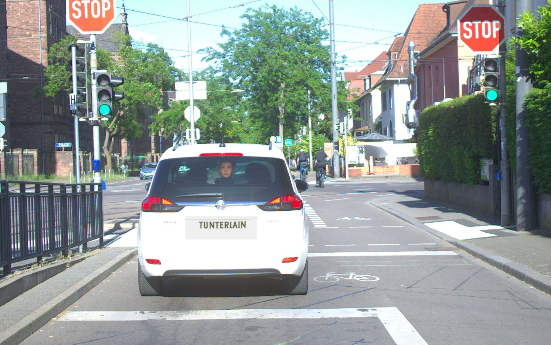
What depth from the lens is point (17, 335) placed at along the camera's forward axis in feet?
25.8

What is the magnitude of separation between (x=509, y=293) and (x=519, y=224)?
24.6ft

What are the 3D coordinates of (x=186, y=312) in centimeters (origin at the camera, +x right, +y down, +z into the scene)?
(-86, 141, 979)

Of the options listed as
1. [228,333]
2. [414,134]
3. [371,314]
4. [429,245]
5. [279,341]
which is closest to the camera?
[279,341]

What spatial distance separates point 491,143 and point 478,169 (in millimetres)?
1612

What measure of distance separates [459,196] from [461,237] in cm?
770

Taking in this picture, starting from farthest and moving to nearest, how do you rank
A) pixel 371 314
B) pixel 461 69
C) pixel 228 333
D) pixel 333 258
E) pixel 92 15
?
pixel 461 69 > pixel 92 15 > pixel 333 258 > pixel 371 314 > pixel 228 333

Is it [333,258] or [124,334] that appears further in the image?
[333,258]

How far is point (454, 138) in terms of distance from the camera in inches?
962

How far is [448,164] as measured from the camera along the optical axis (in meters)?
25.3

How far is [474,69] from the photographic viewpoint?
52.2m

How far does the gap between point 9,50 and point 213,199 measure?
6846 cm

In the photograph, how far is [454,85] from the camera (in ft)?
185

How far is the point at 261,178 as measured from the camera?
972 centimetres

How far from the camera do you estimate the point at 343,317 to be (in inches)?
365

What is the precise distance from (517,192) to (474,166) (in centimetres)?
420

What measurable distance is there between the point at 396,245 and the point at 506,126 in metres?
5.14

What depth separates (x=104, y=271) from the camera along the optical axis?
12102mm

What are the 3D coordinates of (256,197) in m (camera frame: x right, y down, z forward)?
(-0.17, 0.28, 9.69)

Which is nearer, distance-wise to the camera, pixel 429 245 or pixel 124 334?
pixel 124 334

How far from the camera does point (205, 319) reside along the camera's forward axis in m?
9.25

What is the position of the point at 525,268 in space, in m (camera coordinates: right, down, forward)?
(3.15, 1.23, 12.29)

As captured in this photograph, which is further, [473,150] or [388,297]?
[473,150]
